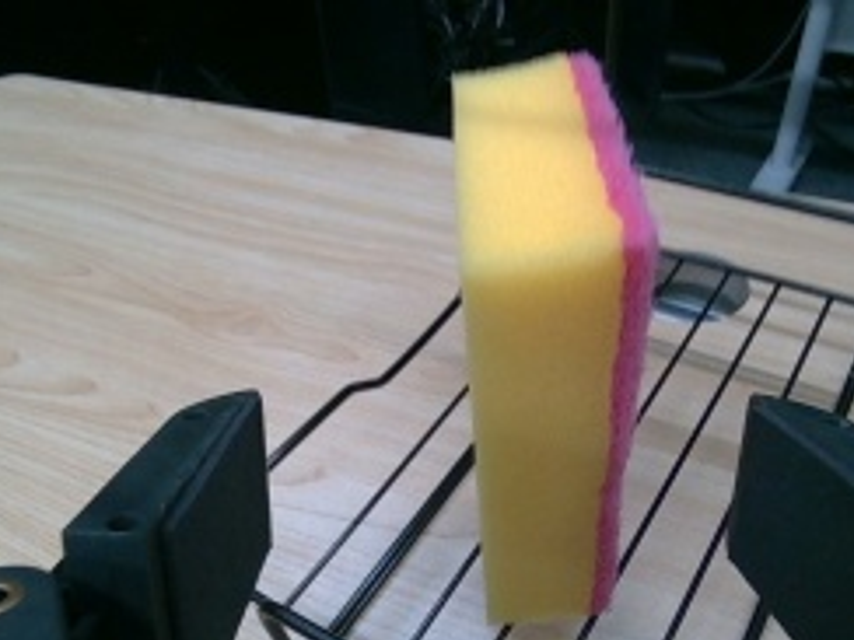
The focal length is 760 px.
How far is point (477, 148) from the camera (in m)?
0.134
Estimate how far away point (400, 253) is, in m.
0.364
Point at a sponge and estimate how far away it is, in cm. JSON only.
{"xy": [558, 236], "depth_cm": 11.2}
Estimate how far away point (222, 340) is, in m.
0.333
